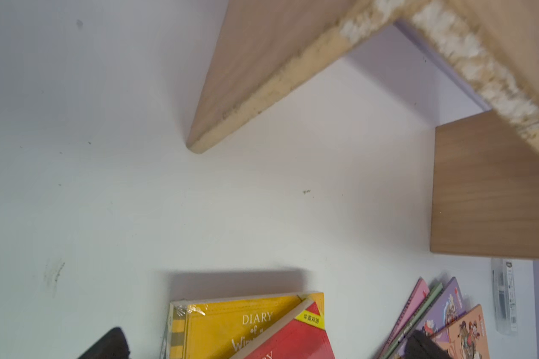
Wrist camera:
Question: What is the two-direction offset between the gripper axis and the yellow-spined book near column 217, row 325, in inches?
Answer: Left 1.5 in; down 4.3 in.

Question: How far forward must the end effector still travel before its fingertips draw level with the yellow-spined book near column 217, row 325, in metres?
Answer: Approximately 0.090 m.

